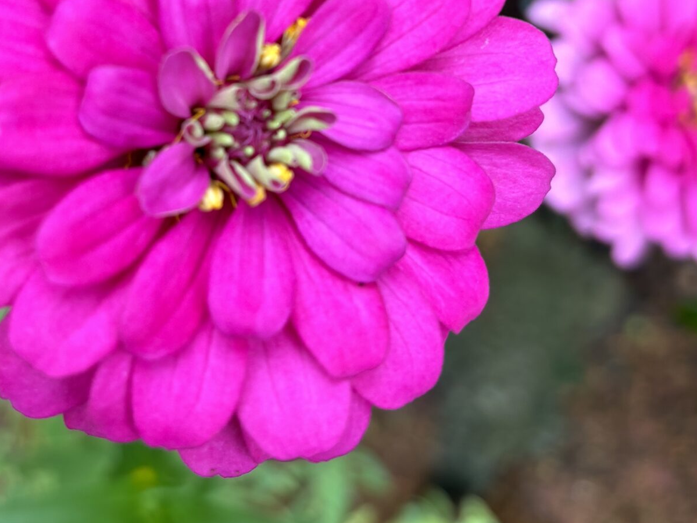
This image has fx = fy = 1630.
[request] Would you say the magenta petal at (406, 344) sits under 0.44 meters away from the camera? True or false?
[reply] true
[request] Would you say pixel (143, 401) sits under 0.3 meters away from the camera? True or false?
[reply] true
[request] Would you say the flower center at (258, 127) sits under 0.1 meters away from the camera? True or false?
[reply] false
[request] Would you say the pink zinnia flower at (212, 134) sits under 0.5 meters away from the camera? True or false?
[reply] true
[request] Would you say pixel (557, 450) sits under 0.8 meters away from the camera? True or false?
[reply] true
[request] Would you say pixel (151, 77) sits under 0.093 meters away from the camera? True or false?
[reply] false
